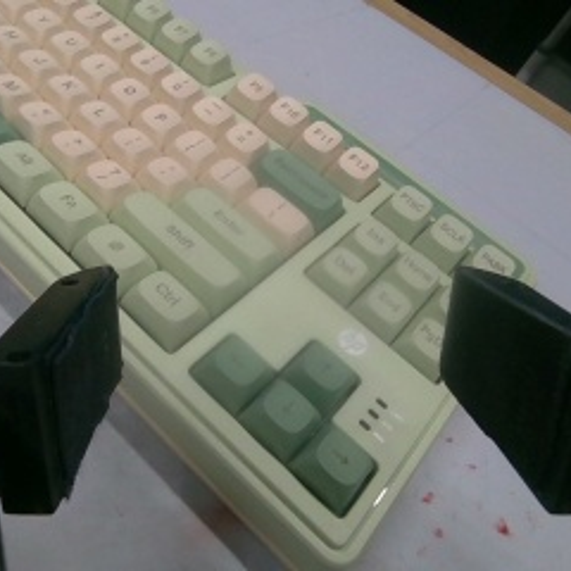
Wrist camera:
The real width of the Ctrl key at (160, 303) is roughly 2 centimeters.
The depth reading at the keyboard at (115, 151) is 19 centimeters.
